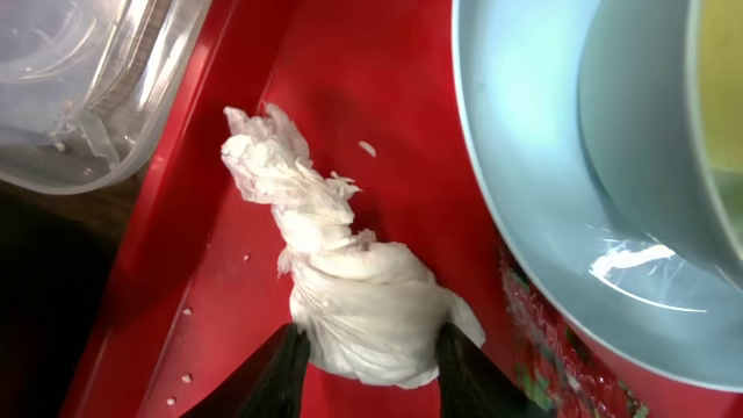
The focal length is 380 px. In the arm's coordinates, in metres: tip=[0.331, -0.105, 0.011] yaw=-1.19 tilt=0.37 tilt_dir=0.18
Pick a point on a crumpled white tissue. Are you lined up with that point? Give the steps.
Crumpled white tissue: pixel (347, 289)
Where the gripper would land: (368, 343)
Offset right in the picture ~ -0.005 m
Offset up in the picture ~ 0.015 m
Picture right, in the arm's axes = (cos(yaw), sin(yaw)) = (cos(-1.19), sin(-1.19)) = (0.372, -0.928)
Picture up, in the arm's axes = (-sin(yaw), cos(yaw)) = (0.928, 0.372)
Move = offset right * picture right + offset up * picture up = -0.005 * (0.372, -0.928) + 0.015 * (0.928, 0.372) = (0.012, 0.010) m
Target = tip + move = (0.331, -0.105) + (0.012, 0.010) = (0.343, -0.095) m
Distance to move = sqrt(0.012**2 + 0.010**2) = 0.016 m
Lined up (within 0.02 m)? 0.016 < 0.02, so yes
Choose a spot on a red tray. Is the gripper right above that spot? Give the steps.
Red tray: pixel (383, 94)
Where the gripper would land: (368, 343)
Offset right in the picture ~ 0.006 m
Offset up in the picture ~ 0.066 m
Picture right, in the arm's axes = (cos(yaw), sin(yaw)) = (cos(-1.19), sin(-1.19)) = (0.372, -0.928)
Picture up, in the arm's axes = (-sin(yaw), cos(yaw)) = (0.928, 0.372)
Move = offset right * picture right + offset up * picture up = 0.006 * (0.372, -0.928) + 0.066 * (0.928, 0.372) = (0.063, 0.019) m
Target = tip + move = (0.331, -0.105) + (0.063, 0.019) = (0.394, -0.086) m
Distance to move = sqrt(0.063**2 + 0.019**2) = 0.066 m
Lined up (within 0.02 m)? 0.066 >= 0.02, so no
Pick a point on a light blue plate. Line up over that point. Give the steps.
Light blue plate: pixel (524, 151)
Where the gripper would land: (368, 343)
Offset right in the picture ~ 0.044 m
Offset up in the picture ~ 0.049 m
Picture right, in the arm's axes = (cos(yaw), sin(yaw)) = (cos(-1.19), sin(-1.19)) = (0.372, -0.928)
Picture up, in the arm's axes = (-sin(yaw), cos(yaw)) = (0.928, 0.372)
Move = offset right * picture right + offset up * picture up = 0.044 * (0.372, -0.928) + 0.049 * (0.928, 0.372) = (0.062, -0.023) m
Target = tip + move = (0.331, -0.105) + (0.062, -0.023) = (0.393, -0.128) m
Distance to move = sqrt(0.062**2 + (-0.023)**2) = 0.066 m
Lined up to begin with (within 0.02 m)? 0.066 >= 0.02, so no
